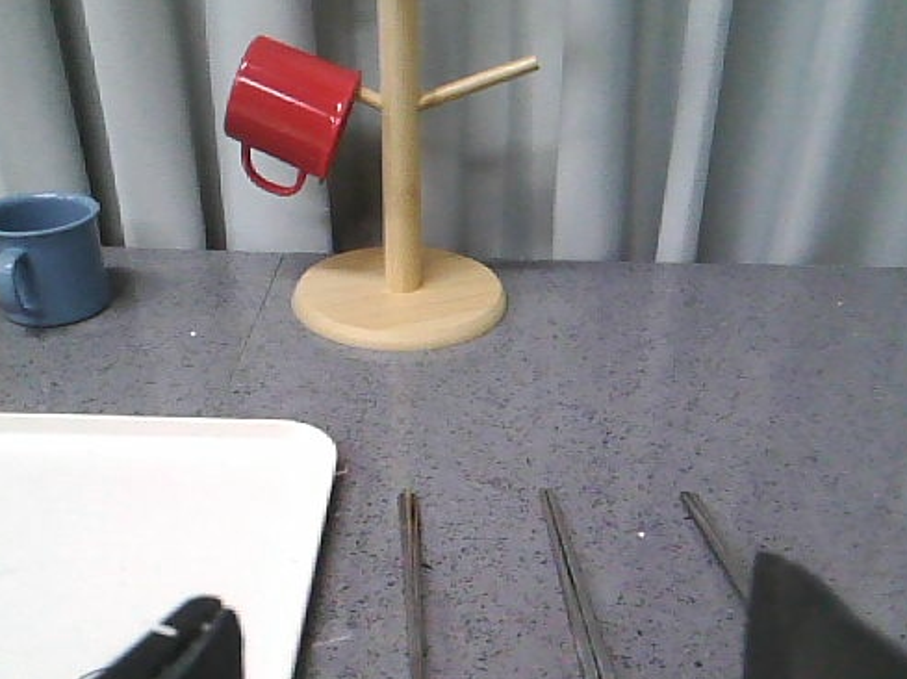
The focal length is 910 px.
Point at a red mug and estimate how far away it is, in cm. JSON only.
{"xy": [292, 97], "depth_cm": 55.4}
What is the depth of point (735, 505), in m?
0.47
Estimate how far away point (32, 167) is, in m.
0.69
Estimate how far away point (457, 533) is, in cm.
44.0
